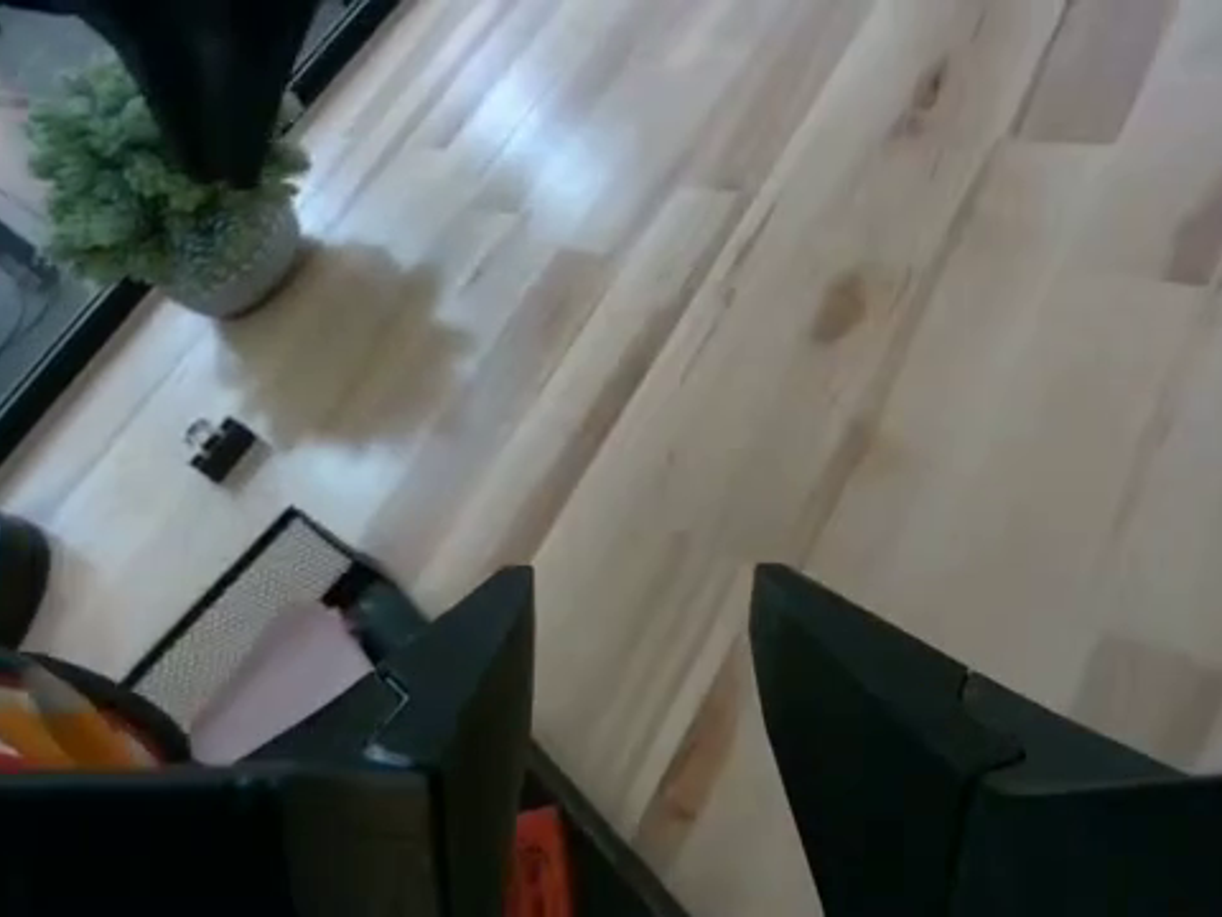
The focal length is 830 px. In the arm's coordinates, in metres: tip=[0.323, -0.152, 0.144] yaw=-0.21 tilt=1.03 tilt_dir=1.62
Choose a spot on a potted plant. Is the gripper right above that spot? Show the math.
Potted plant: pixel (184, 233)
Spot straight below the gripper: (844, 841)
Gap right in the picture ~ -0.271 m
Gap up in the picture ~ 0.300 m
Picture right, in the arm's axes = (cos(yaw), sin(yaw)) = (cos(-0.21), sin(-0.21)) = (0.978, -0.208)
Picture up, in the arm's axes = (-sin(yaw), cos(yaw)) = (0.208, 0.978)
Move = gap right * picture right + gap up * picture up = -0.271 * (0.978, -0.208) + 0.300 * (0.208, 0.978) = (-0.203, 0.350) m
New position = tip + move = (0.323, -0.152) + (-0.203, 0.350) = (0.120, 0.198) m
Distance to move = sqrt((-0.203)**2 + 0.350**2) = 0.405 m
Lined up (within 0.02 m)? 0.405 >= 0.02, so no
